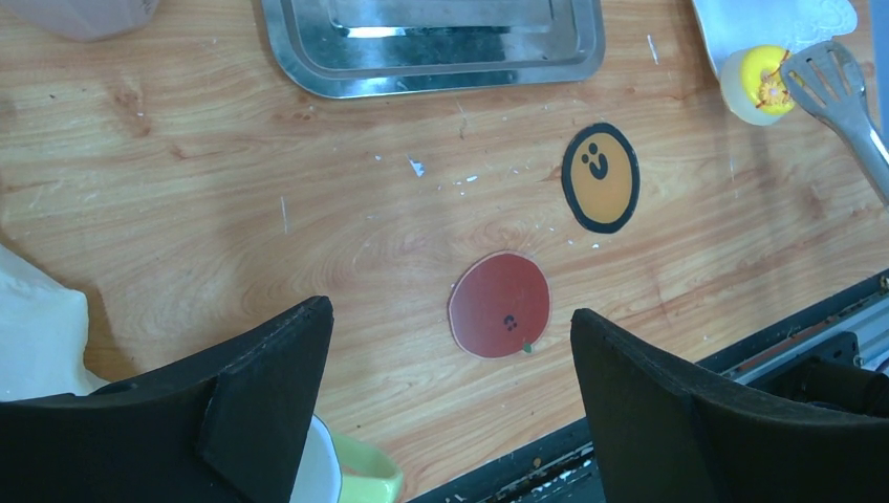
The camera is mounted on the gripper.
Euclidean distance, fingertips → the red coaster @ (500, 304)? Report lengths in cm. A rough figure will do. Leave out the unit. 20
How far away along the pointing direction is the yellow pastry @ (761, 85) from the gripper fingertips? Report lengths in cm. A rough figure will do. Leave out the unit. 28
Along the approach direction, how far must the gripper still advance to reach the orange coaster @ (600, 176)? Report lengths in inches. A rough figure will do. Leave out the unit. 8
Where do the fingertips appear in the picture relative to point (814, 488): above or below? above
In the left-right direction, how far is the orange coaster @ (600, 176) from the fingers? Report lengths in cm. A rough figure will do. right by 12
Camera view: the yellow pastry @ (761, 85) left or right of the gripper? right
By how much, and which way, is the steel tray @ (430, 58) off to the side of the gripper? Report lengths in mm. left by 19
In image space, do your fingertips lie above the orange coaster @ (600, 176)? no
